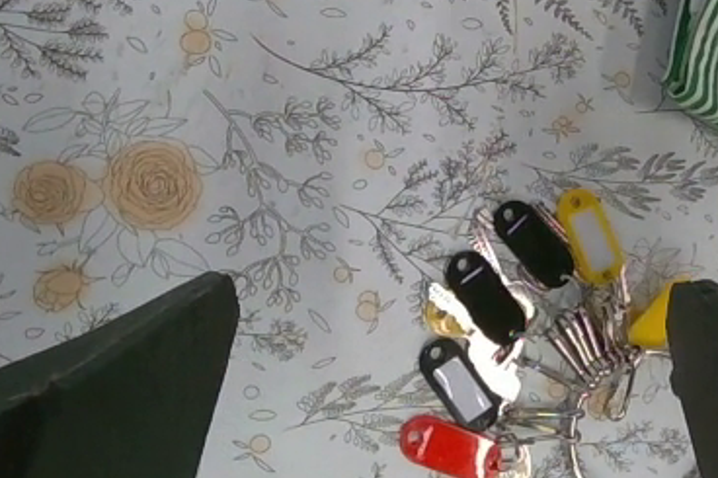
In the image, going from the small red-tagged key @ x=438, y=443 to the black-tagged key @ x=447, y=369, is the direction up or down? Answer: Up.
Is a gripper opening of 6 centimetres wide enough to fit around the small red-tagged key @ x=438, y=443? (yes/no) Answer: Yes.
